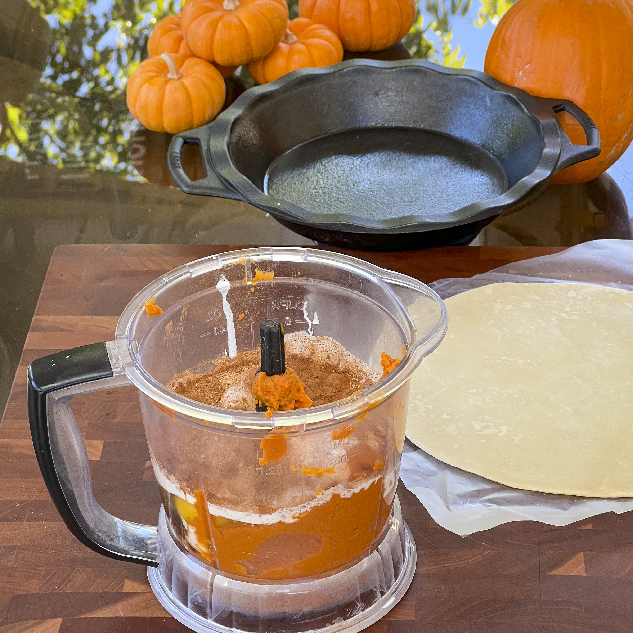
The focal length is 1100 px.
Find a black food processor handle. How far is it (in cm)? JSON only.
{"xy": [72, 450], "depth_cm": 52.3}
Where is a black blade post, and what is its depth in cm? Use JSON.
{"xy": [271, 350], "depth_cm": 50.9}
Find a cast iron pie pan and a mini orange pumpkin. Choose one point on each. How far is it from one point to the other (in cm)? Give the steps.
Cast iron pie pan: pixel (383, 151), depth ~ 90.9 cm
Mini orange pumpkin: pixel (175, 93), depth ~ 96.9 cm
Offset across the image ~ 19.0 cm
Depth offset = 96.9 - 90.9 = 6.0 cm
Distance = sqrt(offset across the image**2 + depth offset**2) = sqrt(19.0**2 + 6.0**2) = 19.9 cm
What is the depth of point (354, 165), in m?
0.890
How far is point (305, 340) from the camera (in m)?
0.595
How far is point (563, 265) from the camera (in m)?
0.814
